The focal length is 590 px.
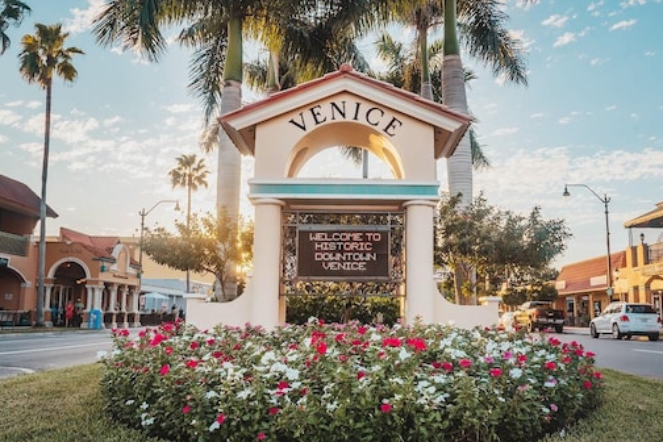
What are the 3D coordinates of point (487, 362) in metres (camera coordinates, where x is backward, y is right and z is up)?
(-5.41, 1.45, -1.31)

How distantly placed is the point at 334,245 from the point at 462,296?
730 centimetres

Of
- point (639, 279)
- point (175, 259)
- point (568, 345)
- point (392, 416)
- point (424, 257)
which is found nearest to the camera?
point (392, 416)

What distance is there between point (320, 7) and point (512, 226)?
838cm

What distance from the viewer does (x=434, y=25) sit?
70.8ft

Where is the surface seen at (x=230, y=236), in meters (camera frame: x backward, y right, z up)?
(-13.62, -2.31, -0.35)

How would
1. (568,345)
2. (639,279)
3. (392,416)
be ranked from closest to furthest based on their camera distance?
(392,416) < (568,345) < (639,279)

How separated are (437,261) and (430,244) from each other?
751 cm

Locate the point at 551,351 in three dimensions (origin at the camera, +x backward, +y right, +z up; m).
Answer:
(-6.75, 2.57, -1.52)

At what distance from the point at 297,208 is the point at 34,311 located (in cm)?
3081

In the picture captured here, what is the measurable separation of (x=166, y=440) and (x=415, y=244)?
16.6 ft

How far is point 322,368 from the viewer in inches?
206

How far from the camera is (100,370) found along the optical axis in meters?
10.2

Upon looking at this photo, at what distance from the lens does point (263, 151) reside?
9.60 meters

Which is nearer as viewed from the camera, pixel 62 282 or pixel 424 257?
pixel 424 257

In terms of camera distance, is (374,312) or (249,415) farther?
(374,312)

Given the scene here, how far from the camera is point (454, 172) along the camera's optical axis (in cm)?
1599

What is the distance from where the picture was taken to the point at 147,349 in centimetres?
664

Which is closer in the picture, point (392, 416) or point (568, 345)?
point (392, 416)

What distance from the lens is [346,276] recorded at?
9.22 metres

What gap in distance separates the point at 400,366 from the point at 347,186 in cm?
448

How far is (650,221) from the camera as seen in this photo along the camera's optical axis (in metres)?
36.0

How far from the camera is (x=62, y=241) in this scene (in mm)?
37719
